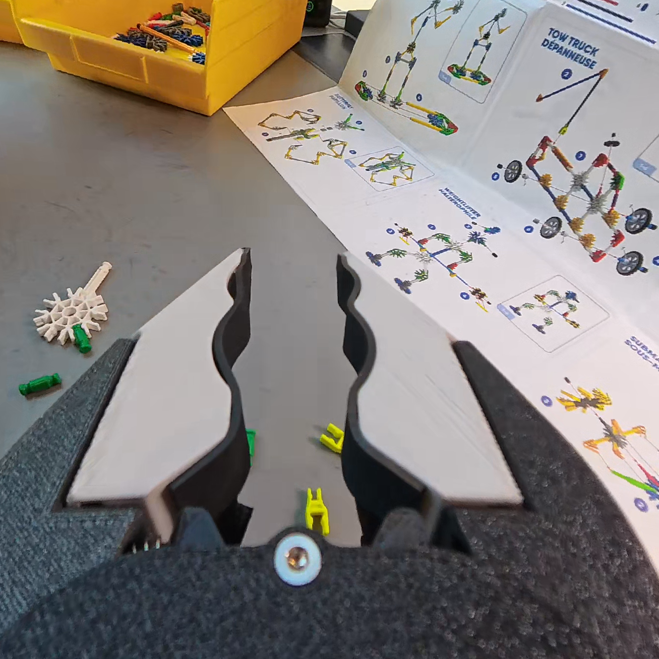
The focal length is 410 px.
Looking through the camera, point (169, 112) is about 14.9 in away.
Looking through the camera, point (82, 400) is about 3.0 in away.
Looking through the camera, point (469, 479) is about 2.8 in away.
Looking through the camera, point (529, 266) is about 12.9 in away.
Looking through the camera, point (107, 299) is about 9.5 in away.
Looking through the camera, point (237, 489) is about 3.1 in away.
